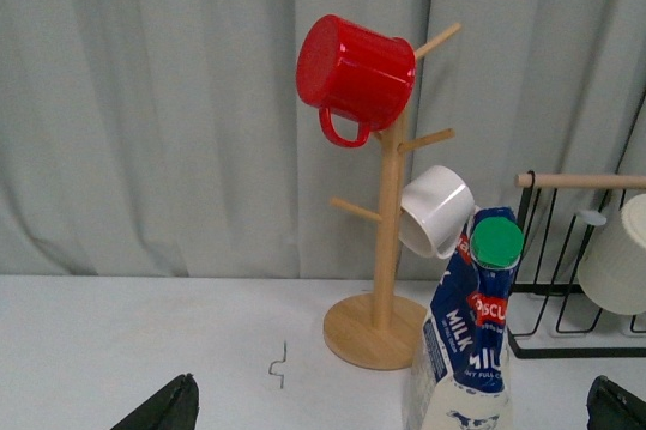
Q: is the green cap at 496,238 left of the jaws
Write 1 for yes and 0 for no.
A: 0
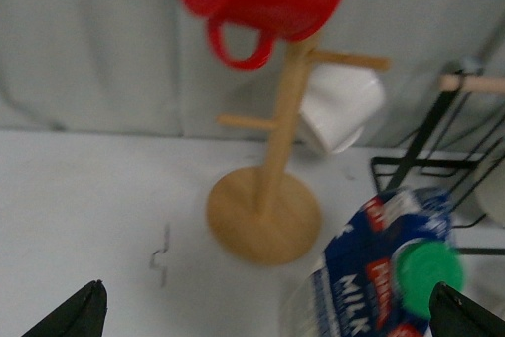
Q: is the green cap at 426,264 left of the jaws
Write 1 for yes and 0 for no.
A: 0
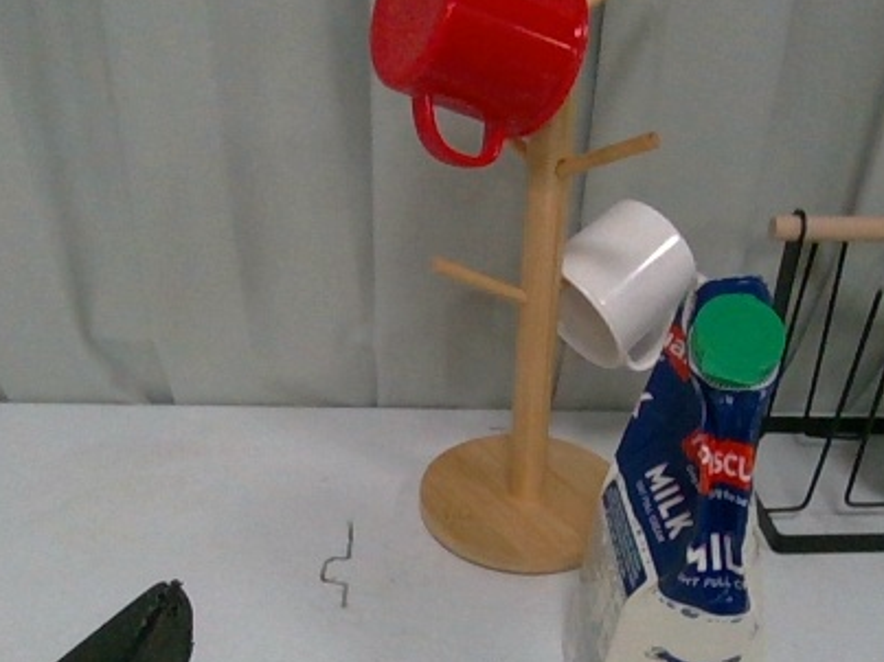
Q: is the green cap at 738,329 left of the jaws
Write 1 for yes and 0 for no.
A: 0
